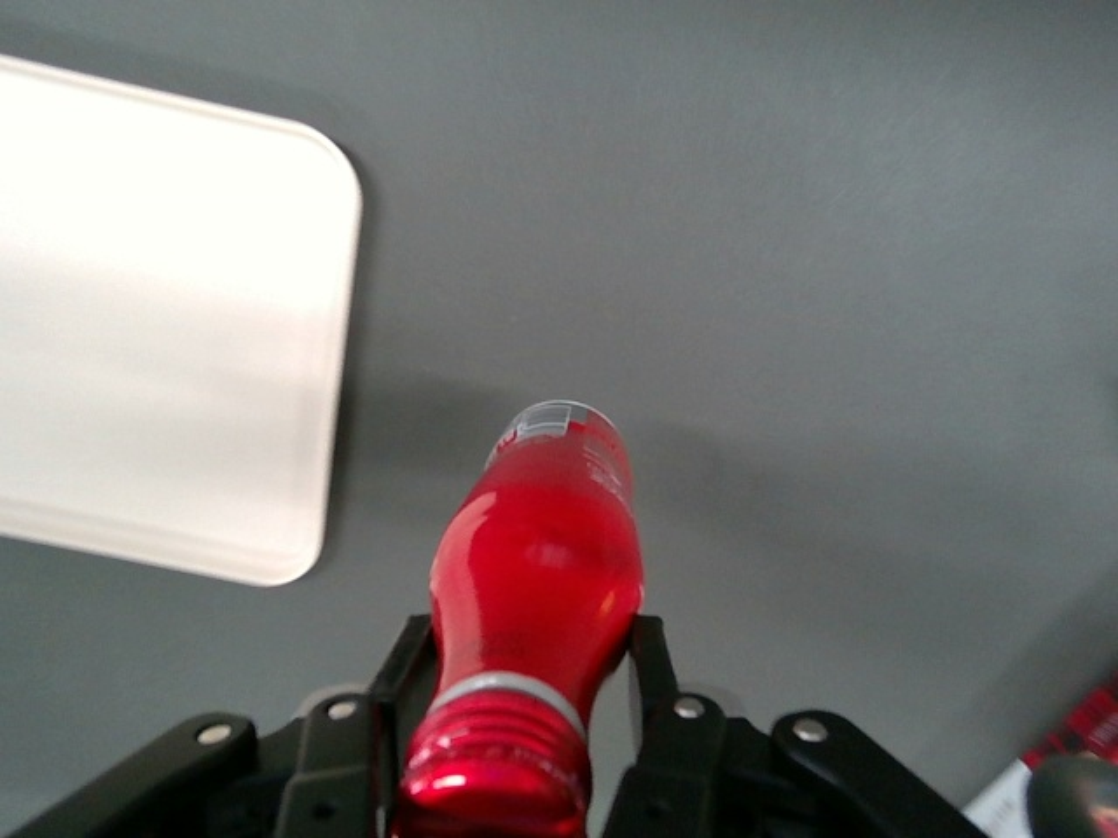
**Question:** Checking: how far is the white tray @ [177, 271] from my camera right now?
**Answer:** about 369 millimeters

